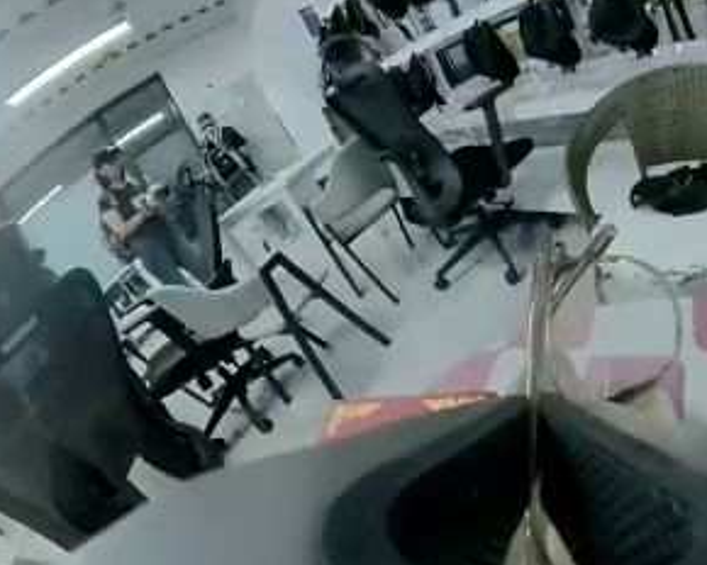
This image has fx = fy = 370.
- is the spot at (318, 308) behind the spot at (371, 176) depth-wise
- yes
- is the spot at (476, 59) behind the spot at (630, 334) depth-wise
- yes
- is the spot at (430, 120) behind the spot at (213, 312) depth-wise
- yes
